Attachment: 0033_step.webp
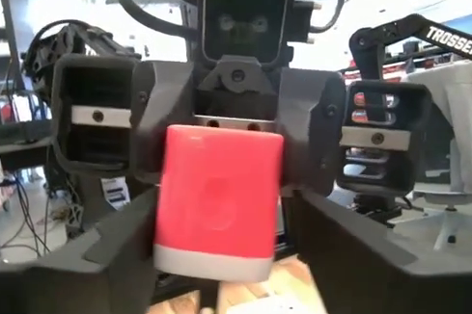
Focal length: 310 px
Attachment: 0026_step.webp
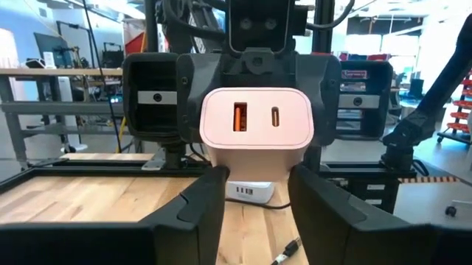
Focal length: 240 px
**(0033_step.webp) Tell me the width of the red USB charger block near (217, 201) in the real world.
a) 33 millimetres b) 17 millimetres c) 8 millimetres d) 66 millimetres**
a) 33 millimetres

